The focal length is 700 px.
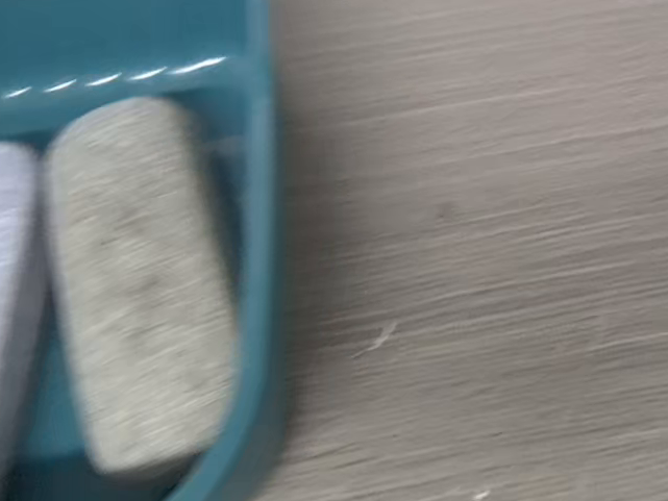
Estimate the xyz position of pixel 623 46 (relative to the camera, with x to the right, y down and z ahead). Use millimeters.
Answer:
(146, -98, 332)

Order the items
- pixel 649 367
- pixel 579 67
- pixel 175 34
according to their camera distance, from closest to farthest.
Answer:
pixel 649 367 → pixel 579 67 → pixel 175 34

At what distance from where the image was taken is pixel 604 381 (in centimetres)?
26.6

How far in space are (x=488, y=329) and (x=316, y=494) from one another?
85 millimetres

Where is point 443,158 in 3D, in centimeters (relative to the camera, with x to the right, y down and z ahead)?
(5.2, -4.0, 33.2)

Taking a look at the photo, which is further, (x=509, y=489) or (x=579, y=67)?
(x=579, y=67)

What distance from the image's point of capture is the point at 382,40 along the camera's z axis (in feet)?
1.240

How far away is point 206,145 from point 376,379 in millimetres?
132

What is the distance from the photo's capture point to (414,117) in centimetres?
34.7

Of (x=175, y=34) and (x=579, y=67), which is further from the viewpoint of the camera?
(x=175, y=34)

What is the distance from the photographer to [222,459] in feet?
0.718

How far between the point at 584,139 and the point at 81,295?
0.211 m

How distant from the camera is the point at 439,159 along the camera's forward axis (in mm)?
332

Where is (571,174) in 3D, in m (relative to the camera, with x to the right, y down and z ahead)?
(0.108, -0.032, 0.309)

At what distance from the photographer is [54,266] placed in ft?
1.125

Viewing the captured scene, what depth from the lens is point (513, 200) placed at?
1.022ft

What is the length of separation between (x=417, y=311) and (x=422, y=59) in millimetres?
131

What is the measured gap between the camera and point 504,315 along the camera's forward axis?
11.45 inches

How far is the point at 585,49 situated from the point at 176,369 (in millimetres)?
229

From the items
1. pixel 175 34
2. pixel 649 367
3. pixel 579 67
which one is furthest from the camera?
pixel 175 34

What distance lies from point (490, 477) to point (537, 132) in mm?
148

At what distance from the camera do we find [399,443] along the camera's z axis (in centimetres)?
28.4
